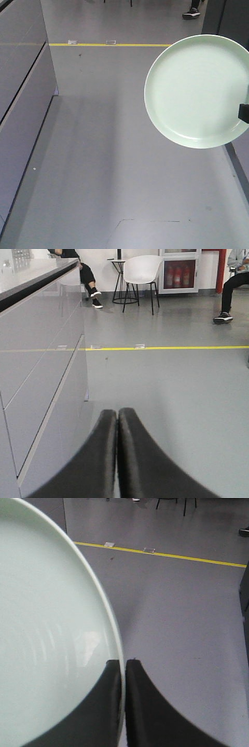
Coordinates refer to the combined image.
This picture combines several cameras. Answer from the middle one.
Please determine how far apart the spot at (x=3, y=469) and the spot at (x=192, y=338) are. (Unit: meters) About 2.662 meters apart.
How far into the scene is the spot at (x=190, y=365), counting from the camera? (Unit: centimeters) Its depth is about 242.3 centimeters.
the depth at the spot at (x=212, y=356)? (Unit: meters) The depth is 2.583 meters.
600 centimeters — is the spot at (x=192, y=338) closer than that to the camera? Yep.
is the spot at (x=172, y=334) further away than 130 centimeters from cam Yep.
